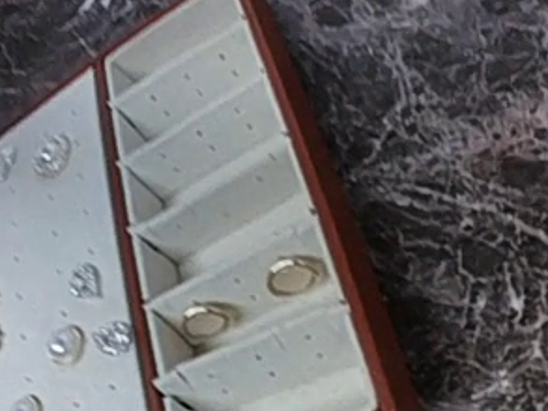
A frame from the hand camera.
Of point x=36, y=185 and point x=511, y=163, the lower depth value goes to point x=511, y=163.
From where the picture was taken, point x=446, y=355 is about 5.8 inches away.
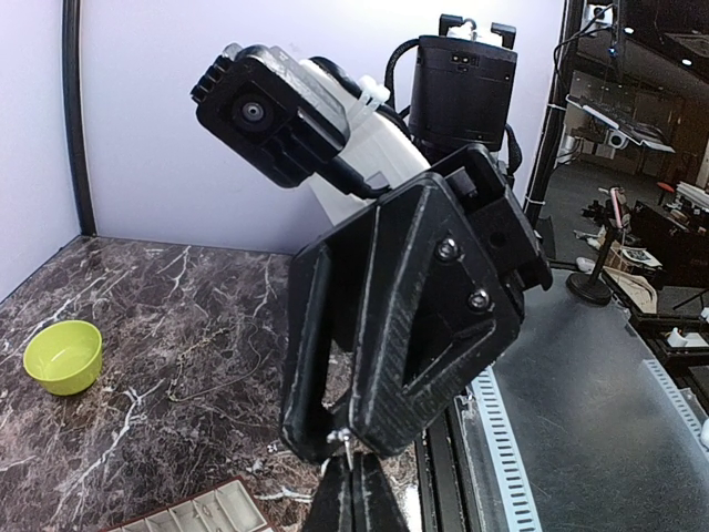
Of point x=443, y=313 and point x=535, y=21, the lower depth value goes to point x=443, y=313.
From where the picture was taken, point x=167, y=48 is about 24.0 inches away.
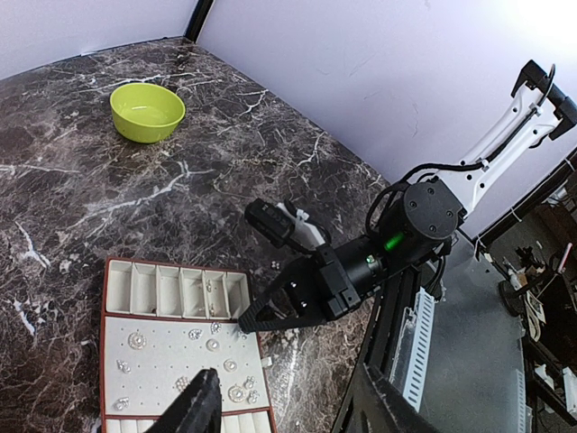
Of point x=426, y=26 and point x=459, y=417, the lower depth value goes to point x=459, y=417.
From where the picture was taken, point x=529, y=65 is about 9.7 inches away.
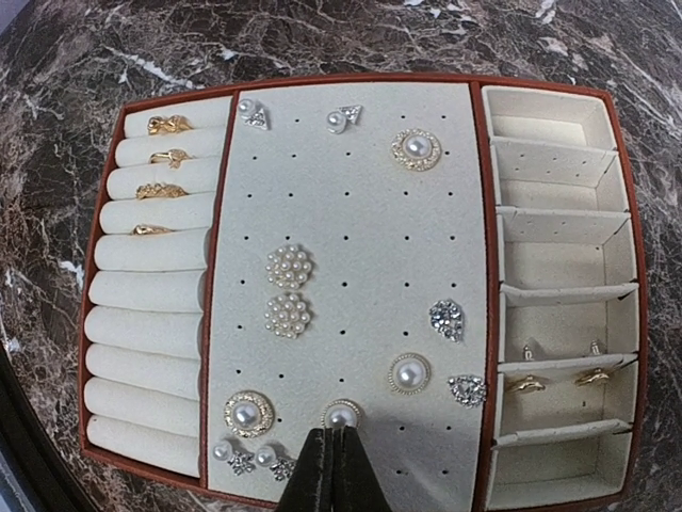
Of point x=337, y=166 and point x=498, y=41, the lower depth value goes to point x=337, y=166.
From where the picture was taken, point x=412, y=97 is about 4.7 inches away.
